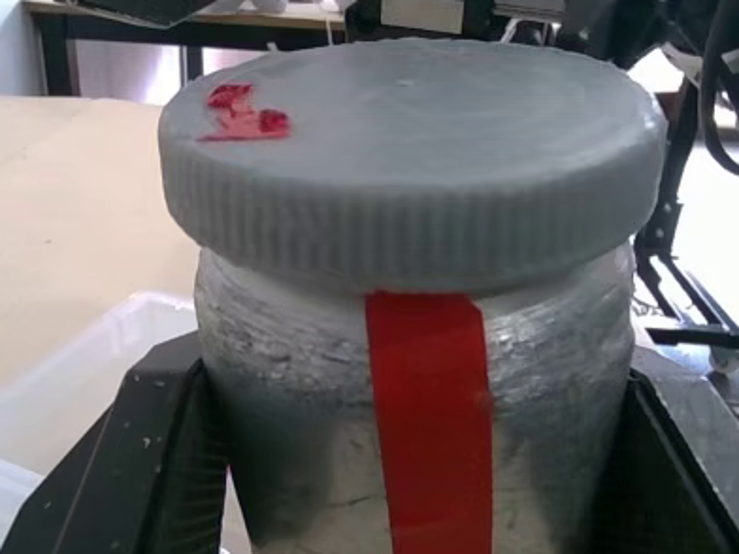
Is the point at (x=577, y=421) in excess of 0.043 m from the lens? Yes.
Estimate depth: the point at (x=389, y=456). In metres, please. About 0.066 m.
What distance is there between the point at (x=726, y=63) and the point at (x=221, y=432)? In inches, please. About 12.0 in.
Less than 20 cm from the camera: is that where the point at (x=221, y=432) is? Yes.
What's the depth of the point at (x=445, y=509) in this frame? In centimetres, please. About 6.8 cm.
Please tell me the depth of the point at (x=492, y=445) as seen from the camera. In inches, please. About 2.6 in.
